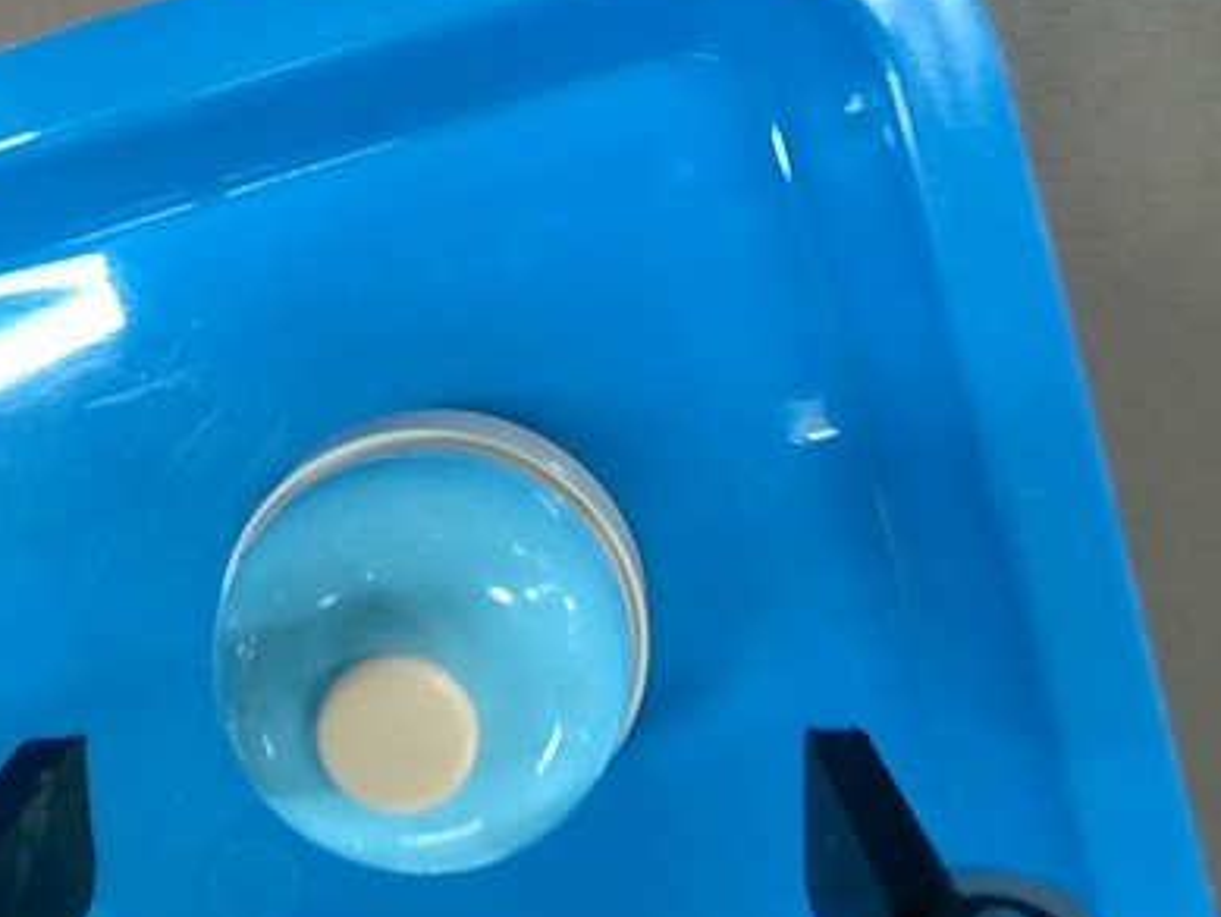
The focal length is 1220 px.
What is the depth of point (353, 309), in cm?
18.7
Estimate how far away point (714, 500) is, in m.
0.19
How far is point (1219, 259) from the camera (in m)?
0.18
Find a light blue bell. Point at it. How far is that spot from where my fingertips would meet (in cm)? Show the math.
Where the fingertips would meet: at (445, 755), depth ≈ 16.4 cm
Light blue bell: at (428, 648), depth ≈ 15.1 cm
Ahead = object depth - fingertip depth = 15.1 - 16.4 = -1.3 cm
Right of the fingertips ≈ -0.1 cm
Down from the fingertips ≈ -1.8 cm
Distance = √(ahead² + right² + down²) = √((-1.3)² + (-0.1)² + (-1.8)²) = 2.2 cm
